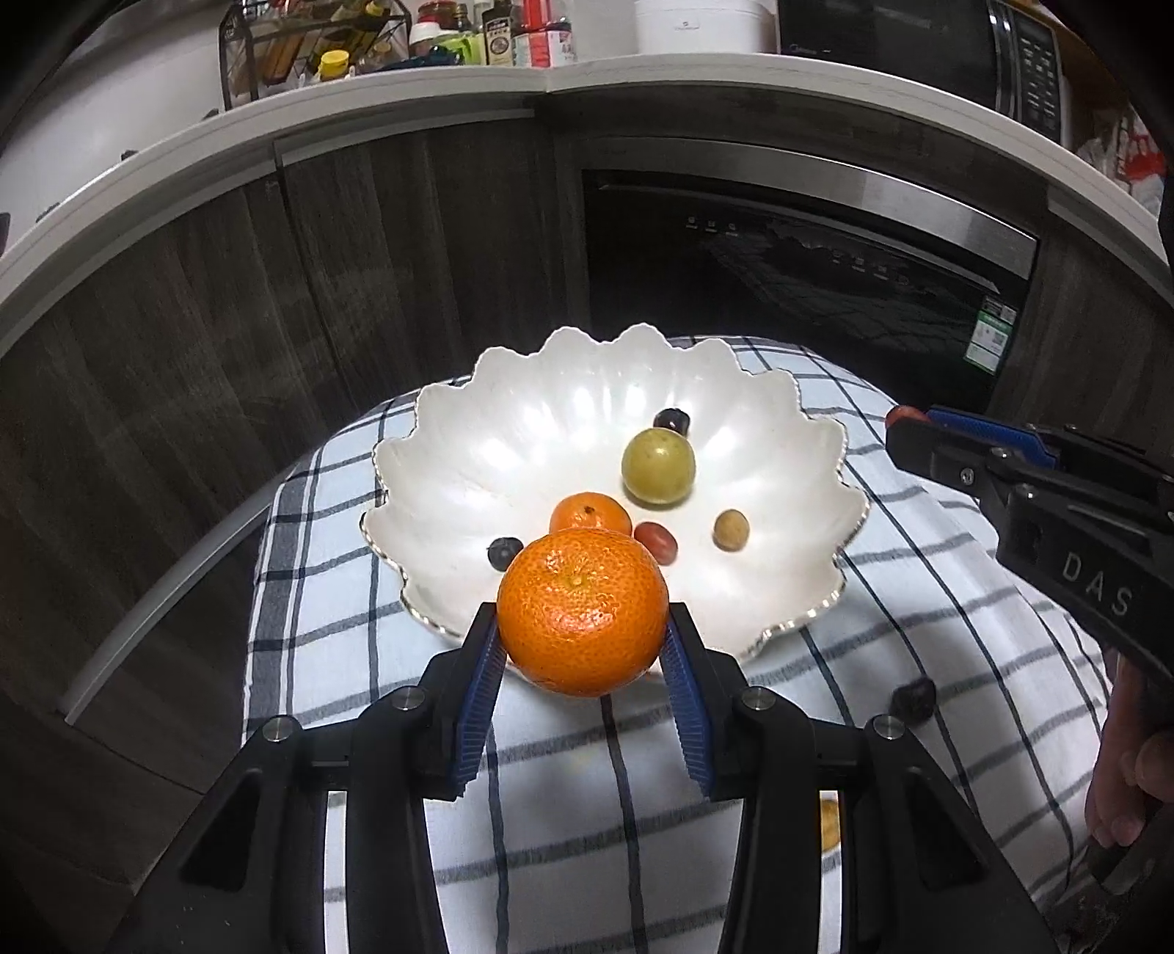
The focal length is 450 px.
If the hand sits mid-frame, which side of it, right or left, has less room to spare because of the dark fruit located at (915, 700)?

right

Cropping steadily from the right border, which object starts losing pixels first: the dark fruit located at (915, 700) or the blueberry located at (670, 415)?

the dark fruit

